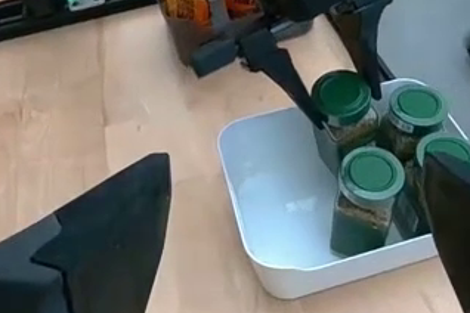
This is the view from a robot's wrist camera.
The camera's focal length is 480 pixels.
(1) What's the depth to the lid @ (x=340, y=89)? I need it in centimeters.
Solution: 36.4 cm.
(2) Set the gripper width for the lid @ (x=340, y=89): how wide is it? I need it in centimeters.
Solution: 4.2 cm.
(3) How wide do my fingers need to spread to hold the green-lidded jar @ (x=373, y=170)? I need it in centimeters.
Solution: 4.0 cm.
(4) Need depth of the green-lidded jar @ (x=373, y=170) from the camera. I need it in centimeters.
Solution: 33.5 cm.
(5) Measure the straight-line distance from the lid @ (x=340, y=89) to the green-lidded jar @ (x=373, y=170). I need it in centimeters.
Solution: 6.6 cm.
